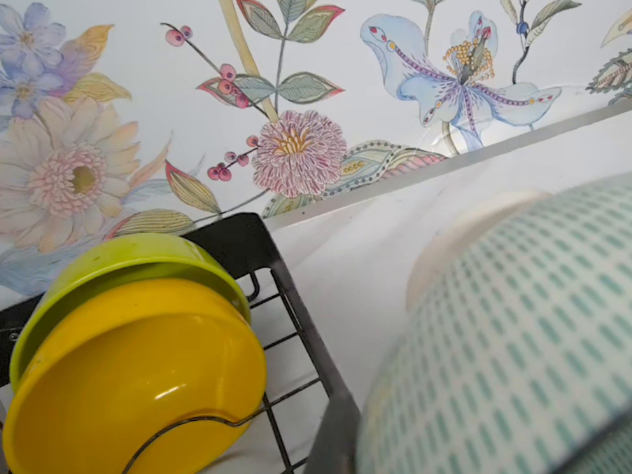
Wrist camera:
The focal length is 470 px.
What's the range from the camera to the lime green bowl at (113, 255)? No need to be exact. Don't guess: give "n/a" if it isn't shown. 0.25 m
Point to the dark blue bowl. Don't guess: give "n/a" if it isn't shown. n/a
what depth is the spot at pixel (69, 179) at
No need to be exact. 0.41 m
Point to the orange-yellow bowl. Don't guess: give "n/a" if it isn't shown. (136, 388)
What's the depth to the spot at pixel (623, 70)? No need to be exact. 0.48 m
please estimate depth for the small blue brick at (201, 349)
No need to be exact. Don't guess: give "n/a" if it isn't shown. n/a
